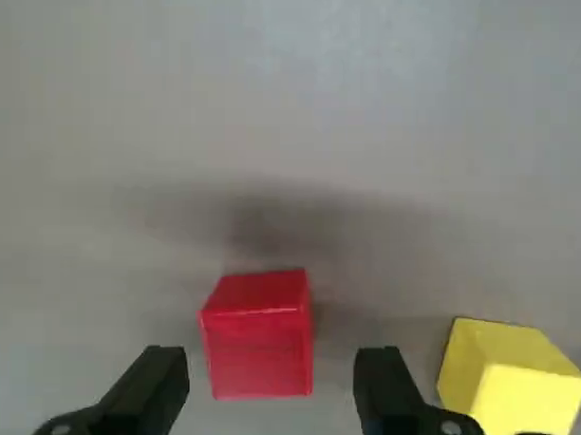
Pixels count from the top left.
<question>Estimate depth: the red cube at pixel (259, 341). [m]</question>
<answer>0.184</answer>
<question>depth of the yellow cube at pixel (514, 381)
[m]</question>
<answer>0.183</answer>
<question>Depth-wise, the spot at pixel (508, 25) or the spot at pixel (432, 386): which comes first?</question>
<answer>spot at pixel (508, 25)</answer>
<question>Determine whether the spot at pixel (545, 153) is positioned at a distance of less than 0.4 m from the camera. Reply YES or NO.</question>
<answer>YES.</answer>
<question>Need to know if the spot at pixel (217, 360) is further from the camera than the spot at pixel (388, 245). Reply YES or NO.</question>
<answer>NO.</answer>
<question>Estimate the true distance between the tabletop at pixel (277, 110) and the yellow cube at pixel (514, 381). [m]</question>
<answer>0.174</answer>
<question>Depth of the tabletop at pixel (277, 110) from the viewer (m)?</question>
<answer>0.211</answer>
